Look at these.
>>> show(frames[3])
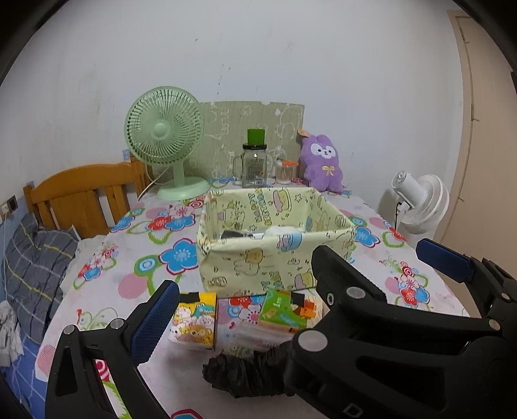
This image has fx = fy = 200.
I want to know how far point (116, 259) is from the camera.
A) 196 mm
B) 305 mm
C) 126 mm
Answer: B
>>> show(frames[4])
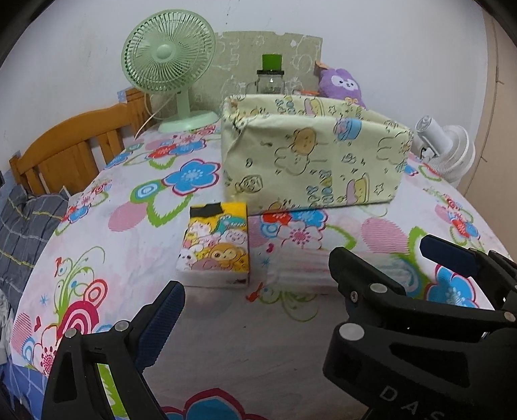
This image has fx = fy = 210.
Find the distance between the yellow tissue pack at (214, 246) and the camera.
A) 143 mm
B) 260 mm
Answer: A
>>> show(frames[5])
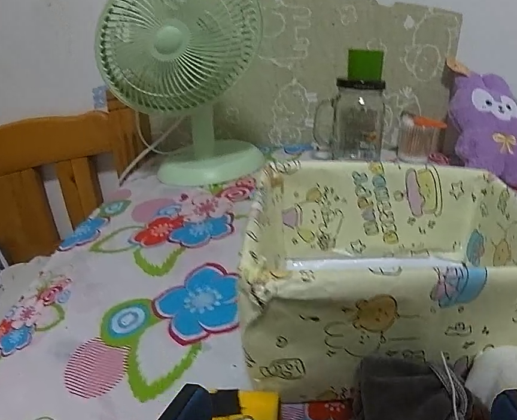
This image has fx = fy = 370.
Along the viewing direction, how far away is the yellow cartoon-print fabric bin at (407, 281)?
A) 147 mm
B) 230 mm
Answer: A
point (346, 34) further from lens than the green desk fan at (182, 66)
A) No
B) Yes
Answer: B
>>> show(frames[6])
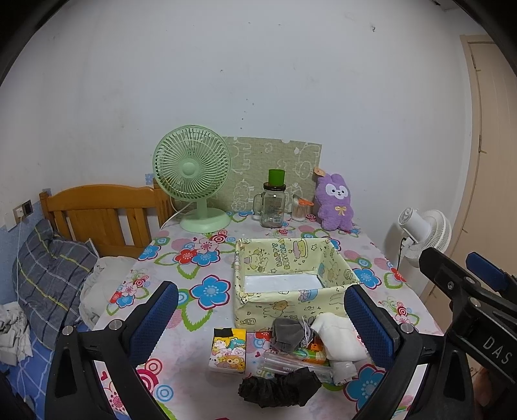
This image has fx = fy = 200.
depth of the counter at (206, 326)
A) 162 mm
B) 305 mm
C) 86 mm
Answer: B
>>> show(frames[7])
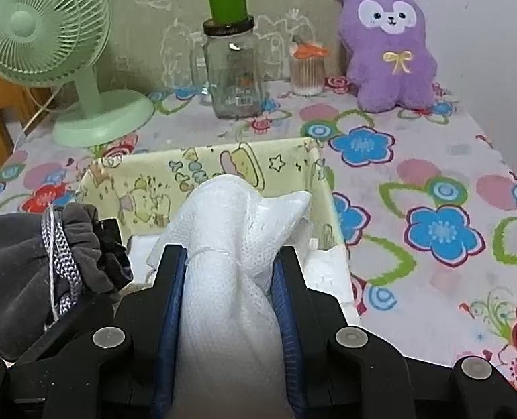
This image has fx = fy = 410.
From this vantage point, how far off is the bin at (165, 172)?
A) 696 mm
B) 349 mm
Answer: B
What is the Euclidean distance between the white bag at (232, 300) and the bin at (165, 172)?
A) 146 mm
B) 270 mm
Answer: B
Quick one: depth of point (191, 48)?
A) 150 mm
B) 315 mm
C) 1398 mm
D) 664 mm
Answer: D
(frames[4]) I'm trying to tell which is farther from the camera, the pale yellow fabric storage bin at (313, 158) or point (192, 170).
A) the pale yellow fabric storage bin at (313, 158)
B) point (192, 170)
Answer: B
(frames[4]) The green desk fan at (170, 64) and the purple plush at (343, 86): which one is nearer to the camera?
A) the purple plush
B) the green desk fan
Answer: B
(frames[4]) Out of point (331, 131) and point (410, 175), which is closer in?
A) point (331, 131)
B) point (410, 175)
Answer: A
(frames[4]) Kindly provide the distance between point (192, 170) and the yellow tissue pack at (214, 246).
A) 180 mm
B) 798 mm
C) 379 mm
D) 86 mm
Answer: A
